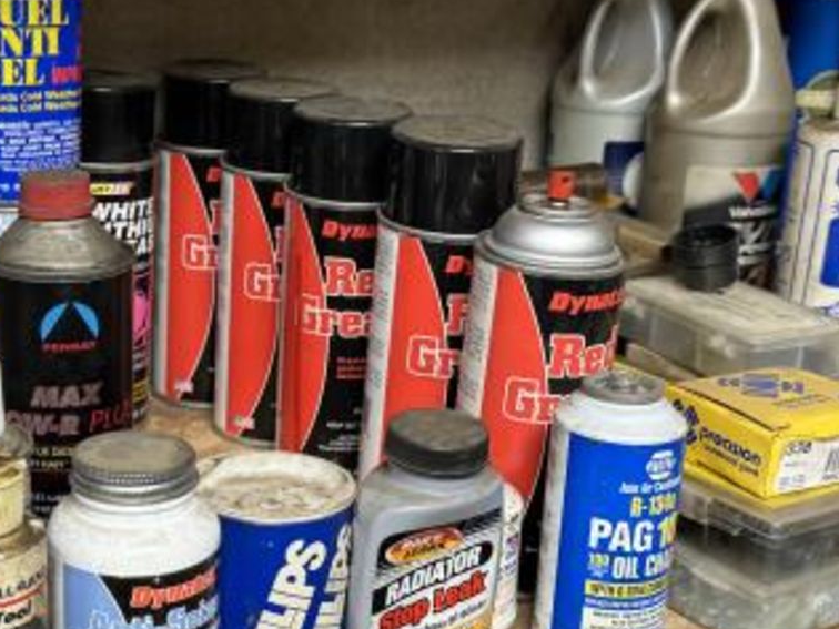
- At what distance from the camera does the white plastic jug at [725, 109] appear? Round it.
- About 46 in.
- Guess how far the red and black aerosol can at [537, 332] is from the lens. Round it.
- About 35 in.
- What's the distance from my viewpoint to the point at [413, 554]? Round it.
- About 33 in.
